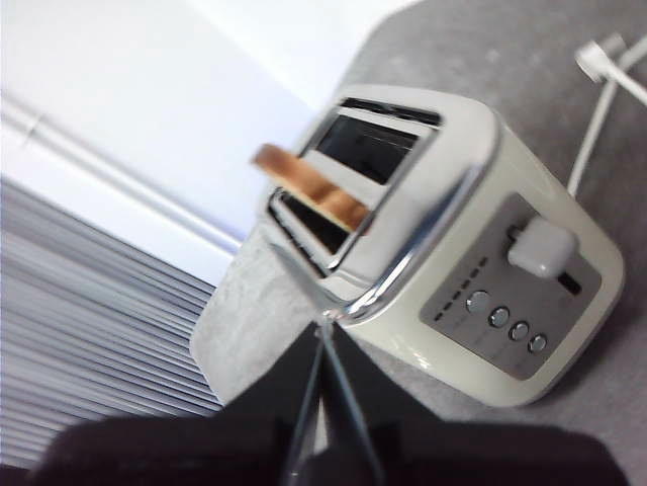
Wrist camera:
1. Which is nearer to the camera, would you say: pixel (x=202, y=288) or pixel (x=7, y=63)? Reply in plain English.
Pixel (x=7, y=63), it seems.
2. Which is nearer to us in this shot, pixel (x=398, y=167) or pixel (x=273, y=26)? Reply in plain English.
Pixel (x=398, y=167) is in front.
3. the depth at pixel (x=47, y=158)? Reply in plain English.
1147 millimetres from the camera.
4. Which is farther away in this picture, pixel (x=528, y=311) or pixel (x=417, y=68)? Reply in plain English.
Pixel (x=417, y=68) is more distant.
